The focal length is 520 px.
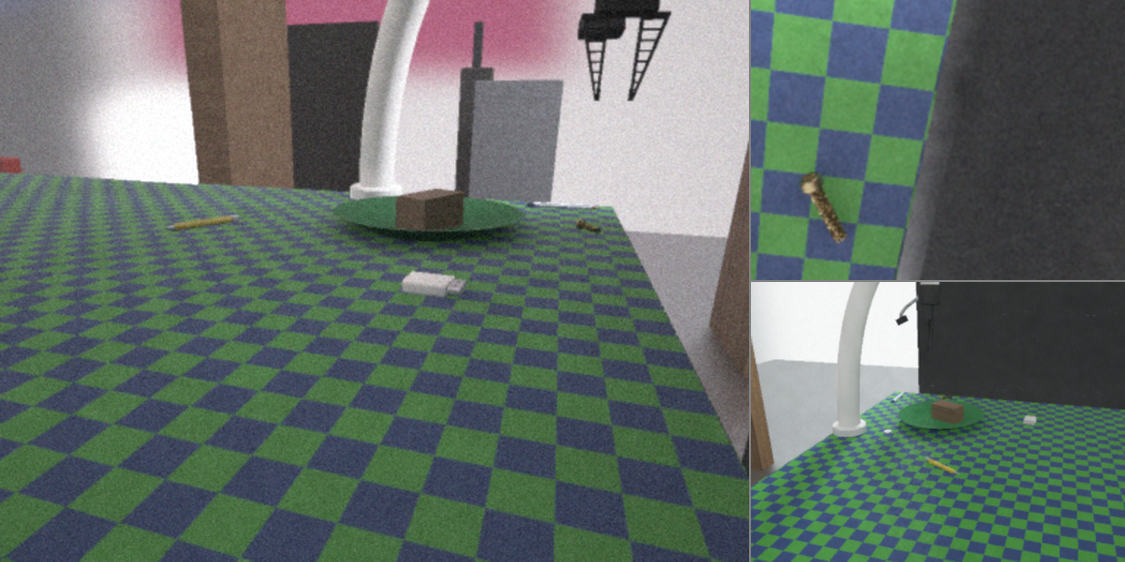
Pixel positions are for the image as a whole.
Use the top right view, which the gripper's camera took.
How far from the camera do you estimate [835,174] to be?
0.268m

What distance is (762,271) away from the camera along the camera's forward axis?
0.932ft

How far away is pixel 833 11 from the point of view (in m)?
0.236

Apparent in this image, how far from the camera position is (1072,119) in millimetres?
703

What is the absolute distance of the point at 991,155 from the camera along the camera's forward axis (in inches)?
39.02

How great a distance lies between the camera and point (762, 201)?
0.876ft

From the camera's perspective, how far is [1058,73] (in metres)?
0.764
